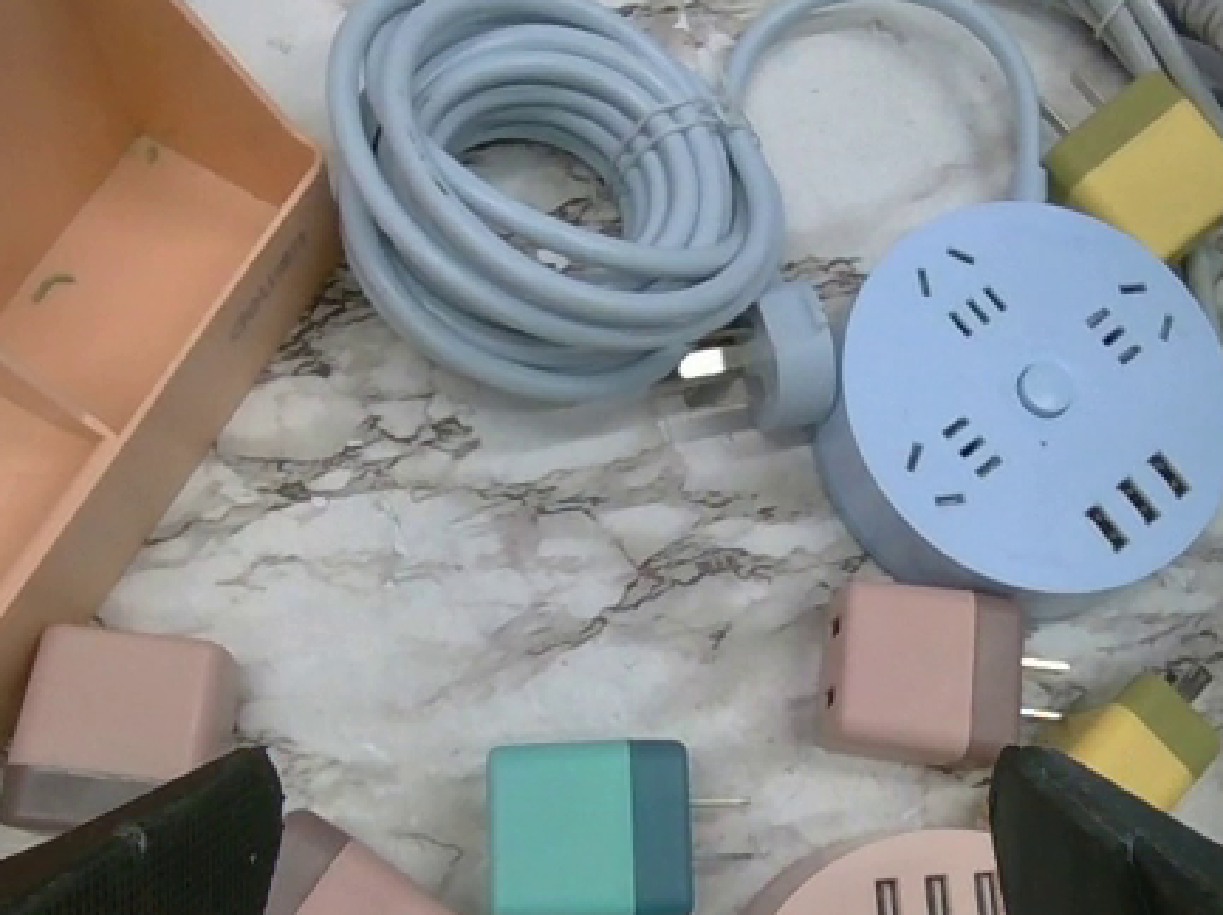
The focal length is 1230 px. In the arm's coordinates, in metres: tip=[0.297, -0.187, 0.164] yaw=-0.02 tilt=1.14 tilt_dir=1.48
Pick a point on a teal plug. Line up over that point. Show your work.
Teal plug: at (588, 803)
Spot straight below the gripper: (564, 850)
Error right in the image ≈ 0.006 m
Error up in the image ≈ 0.010 m
Image right, in the arm's axes = (cos(yaw), sin(yaw)) = (cos(-0.02), sin(-0.02)) = (1.000, -0.020)
Image up, in the arm's axes = (-sin(yaw), cos(yaw)) = (0.020, 1.000)
Move = error right · image right + error up · image up = 0.006 · (1.000, -0.020) + 0.010 · (0.020, 1.000) = (0.006, 0.010) m
Goal = tip + move = (0.297, -0.187) + (0.006, 0.010) = (0.303, -0.177) m
Length of the move = √(0.006² + 0.010²) = 0.012 m
Already lined up (within 0.02 m)? 0.012 < 0.02, so yes
